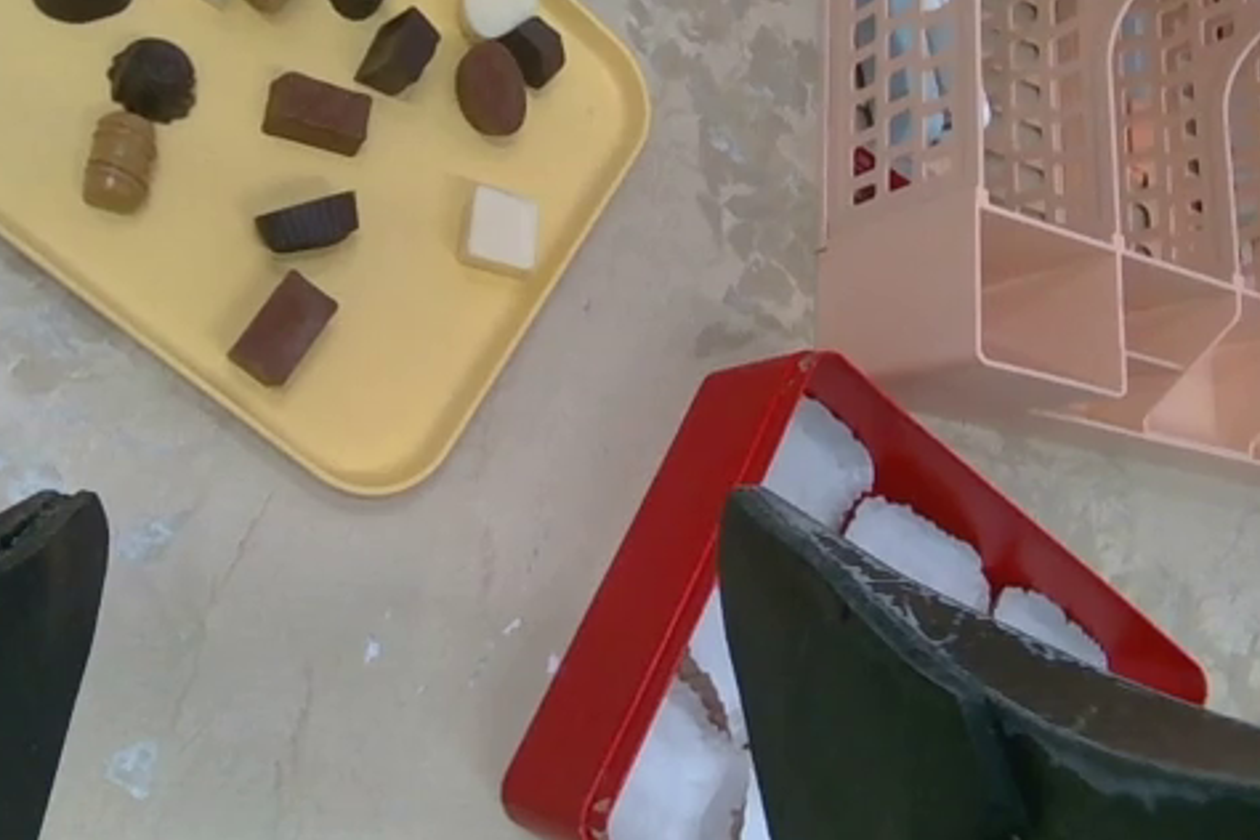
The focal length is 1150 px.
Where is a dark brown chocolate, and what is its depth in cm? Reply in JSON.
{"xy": [296, 312], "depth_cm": 38.2}
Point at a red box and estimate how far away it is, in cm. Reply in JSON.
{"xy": [594, 716], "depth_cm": 38.5}
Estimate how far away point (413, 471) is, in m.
0.400
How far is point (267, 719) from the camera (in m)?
0.373
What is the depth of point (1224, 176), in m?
0.572
